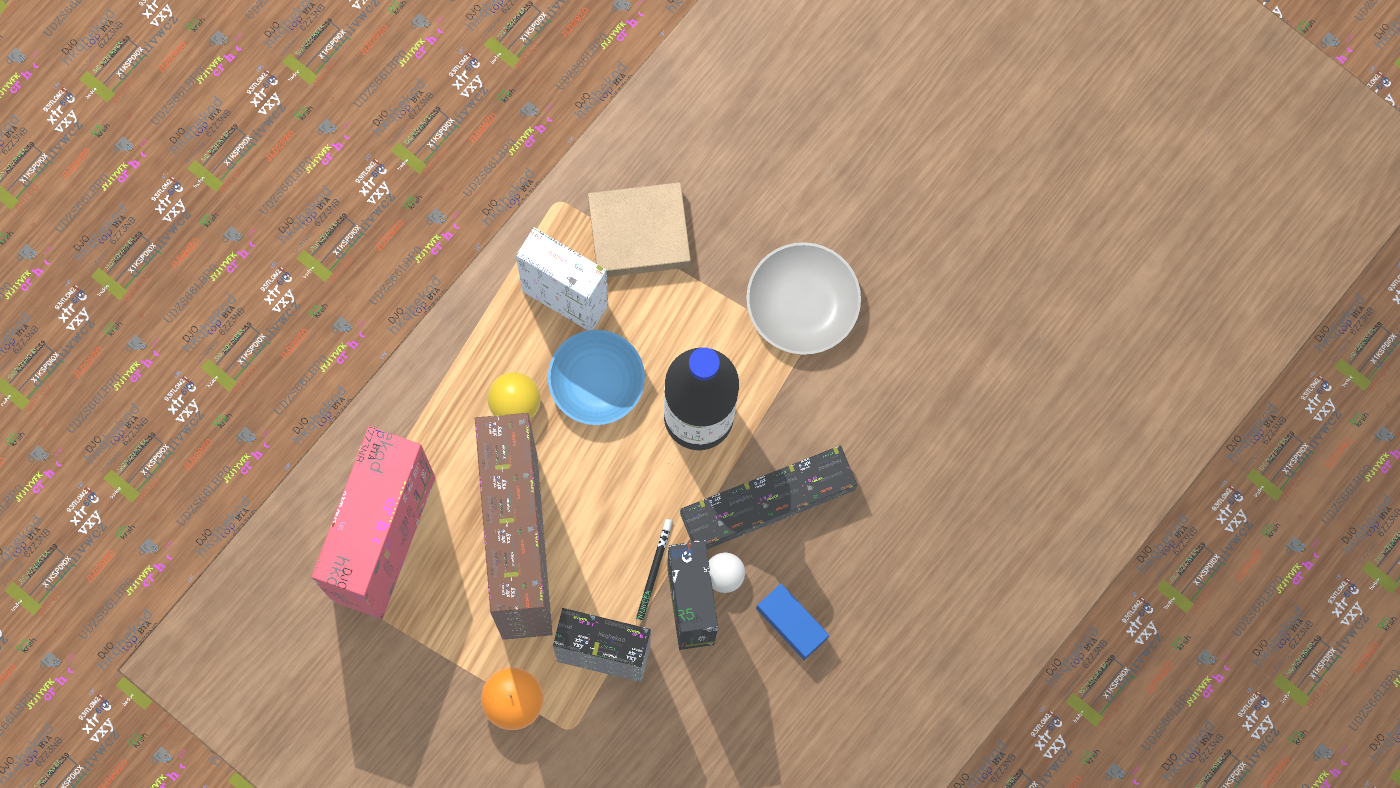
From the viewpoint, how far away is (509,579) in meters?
2.971

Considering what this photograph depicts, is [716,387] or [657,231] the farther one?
[657,231]

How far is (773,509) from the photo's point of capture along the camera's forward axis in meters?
3.214

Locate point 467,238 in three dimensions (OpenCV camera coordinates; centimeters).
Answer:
(-31.1, -20.8, 405.5)

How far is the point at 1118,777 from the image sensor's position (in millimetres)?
3940

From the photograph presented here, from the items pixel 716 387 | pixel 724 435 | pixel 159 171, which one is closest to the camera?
pixel 716 387

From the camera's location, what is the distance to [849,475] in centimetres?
322.2

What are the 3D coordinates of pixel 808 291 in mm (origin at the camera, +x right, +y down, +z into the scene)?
(118, -112, 3296)

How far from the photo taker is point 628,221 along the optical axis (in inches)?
129.05

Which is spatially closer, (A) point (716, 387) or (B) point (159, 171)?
(A) point (716, 387)

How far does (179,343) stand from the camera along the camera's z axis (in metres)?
4.022

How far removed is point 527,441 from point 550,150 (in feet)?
3.759

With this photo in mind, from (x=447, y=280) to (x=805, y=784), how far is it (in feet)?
3.631

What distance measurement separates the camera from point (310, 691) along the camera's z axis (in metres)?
3.213

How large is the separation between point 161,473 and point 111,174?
0.413 metres

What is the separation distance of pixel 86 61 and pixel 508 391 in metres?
1.163

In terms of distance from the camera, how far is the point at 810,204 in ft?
10.889

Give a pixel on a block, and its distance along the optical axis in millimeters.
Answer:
(792, 621), 3201 millimeters
